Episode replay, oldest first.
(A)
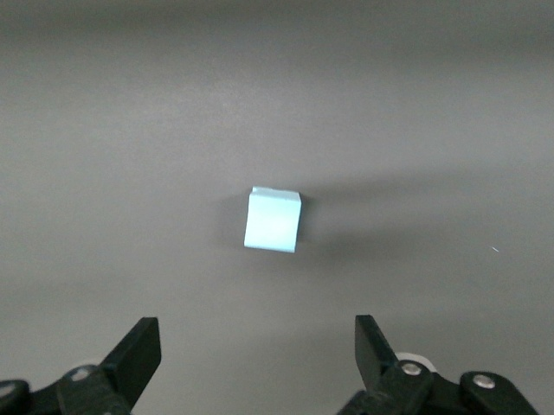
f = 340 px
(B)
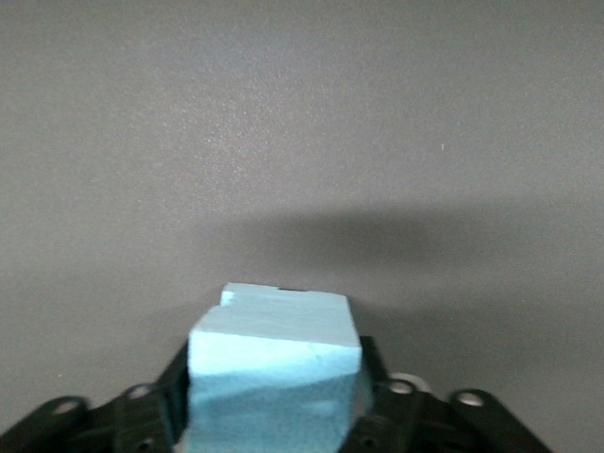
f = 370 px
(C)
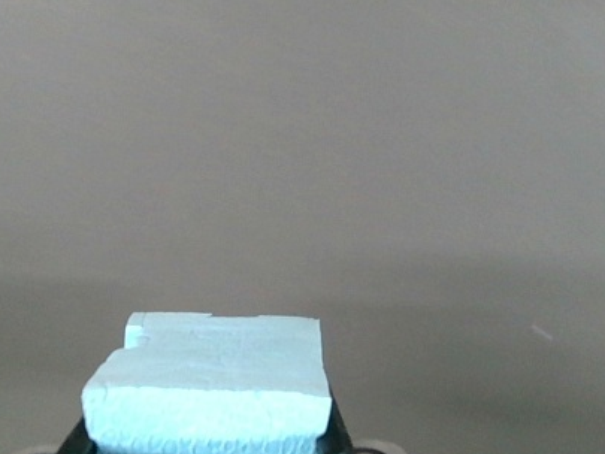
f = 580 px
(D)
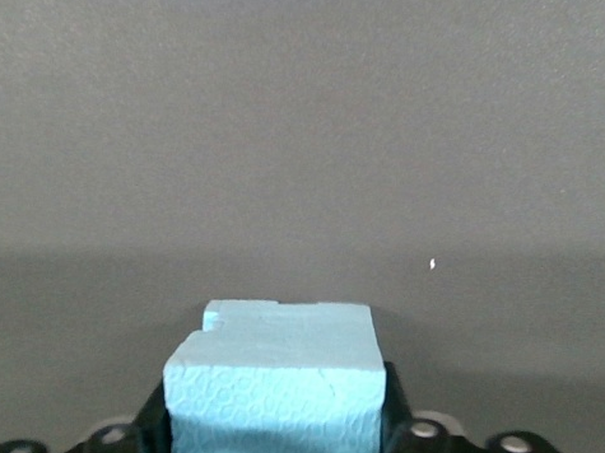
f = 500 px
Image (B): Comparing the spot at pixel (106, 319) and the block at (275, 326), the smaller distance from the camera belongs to the block at (275, 326).
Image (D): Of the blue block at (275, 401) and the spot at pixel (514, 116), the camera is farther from the spot at pixel (514, 116).
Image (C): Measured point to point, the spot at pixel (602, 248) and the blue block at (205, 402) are 35 centimeters apart.
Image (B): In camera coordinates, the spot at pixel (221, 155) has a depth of 17 centimeters.
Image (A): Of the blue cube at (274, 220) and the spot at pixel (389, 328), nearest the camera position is the blue cube at (274, 220).
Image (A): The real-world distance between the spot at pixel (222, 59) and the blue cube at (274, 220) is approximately 20 centimeters.
